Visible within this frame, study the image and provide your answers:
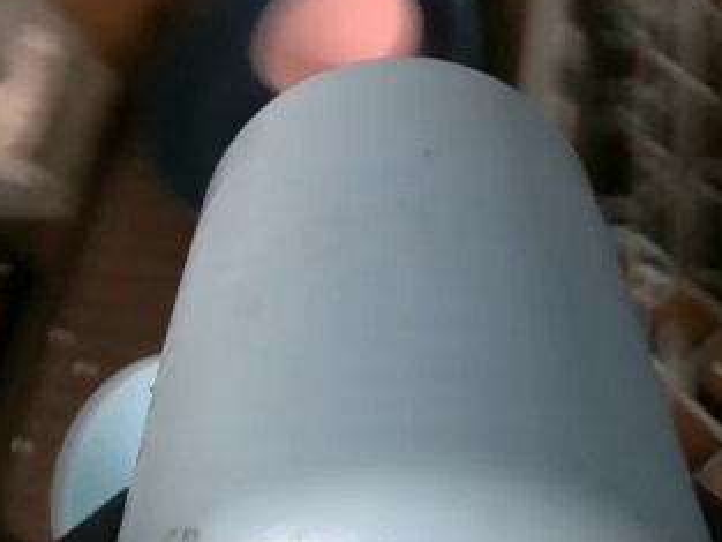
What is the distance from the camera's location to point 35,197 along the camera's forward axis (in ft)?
1.593

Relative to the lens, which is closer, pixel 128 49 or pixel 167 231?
pixel 167 231

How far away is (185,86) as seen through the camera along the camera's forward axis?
0.463m

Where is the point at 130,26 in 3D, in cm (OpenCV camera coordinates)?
(-17.0, -18.1, 56.1)

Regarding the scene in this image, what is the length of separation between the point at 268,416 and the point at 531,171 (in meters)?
0.047

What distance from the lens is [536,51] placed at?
30.3cm

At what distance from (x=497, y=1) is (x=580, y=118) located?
12.4 cm

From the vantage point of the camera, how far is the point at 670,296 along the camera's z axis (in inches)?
12.99

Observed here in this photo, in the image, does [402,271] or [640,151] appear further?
[640,151]

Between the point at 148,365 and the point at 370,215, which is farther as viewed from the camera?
the point at 148,365

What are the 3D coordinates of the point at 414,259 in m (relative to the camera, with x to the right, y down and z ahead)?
(0.006, -0.001, 0.079)

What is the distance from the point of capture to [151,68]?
1.744ft

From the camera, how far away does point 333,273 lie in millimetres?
79

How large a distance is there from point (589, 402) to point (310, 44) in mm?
333

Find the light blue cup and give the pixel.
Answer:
(420, 370)

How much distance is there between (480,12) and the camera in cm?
43.9

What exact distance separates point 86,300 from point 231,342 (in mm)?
425

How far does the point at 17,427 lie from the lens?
458mm
